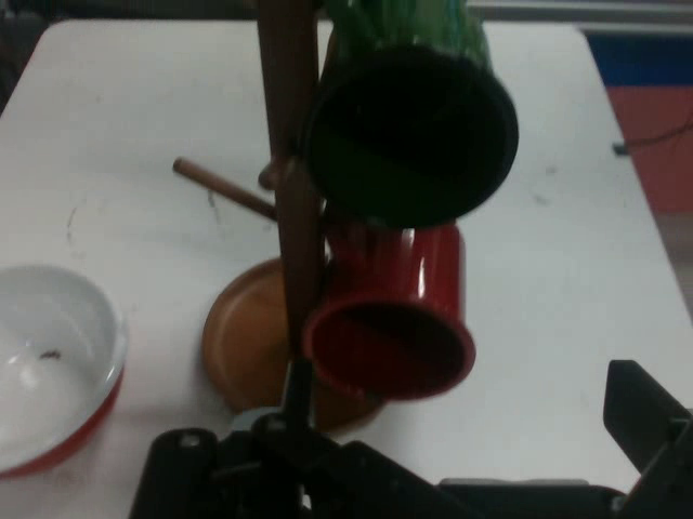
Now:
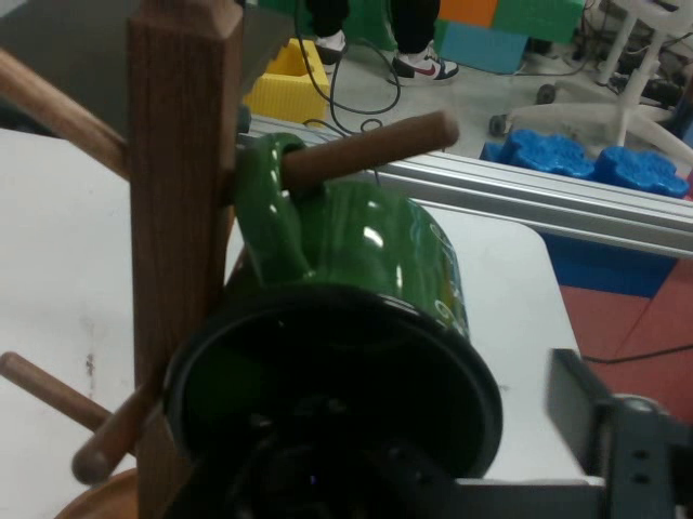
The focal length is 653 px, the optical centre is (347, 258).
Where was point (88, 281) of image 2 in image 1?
[191, 138]
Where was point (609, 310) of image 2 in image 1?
[662, 107]
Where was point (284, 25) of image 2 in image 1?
out of view
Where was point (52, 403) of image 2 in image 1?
[214, 190]
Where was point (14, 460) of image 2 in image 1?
[175, 270]
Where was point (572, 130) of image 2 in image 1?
out of view
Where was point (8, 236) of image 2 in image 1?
[118, 111]
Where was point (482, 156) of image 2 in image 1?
out of view
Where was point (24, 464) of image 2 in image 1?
[183, 272]
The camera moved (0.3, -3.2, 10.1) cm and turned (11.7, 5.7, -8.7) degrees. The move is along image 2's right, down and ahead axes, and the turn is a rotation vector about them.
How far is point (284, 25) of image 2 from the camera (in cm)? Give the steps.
In image 1: out of view, so can't triangulate
Estimated depth ≈ 97.9 cm
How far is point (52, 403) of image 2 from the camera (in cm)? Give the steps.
In image 1: (214, 190)
Lens distortion: small
Corrected for the turn = (214, 190) rotated by (-11.7, -5.7, 8.7) degrees = (147, 299)
Shift in y = 299 - 403 = -104 px
Pixels from centre = 299 - 258 = 41 px
Depth = (focal length · move down - pixels from centre · move ahead) / shift = (653 · (-3.2) - 41 · 10.1) / (-104) = (-2089.6 - 414.1) / (-104) = -2503.7 / (-104) = 24.1 cm
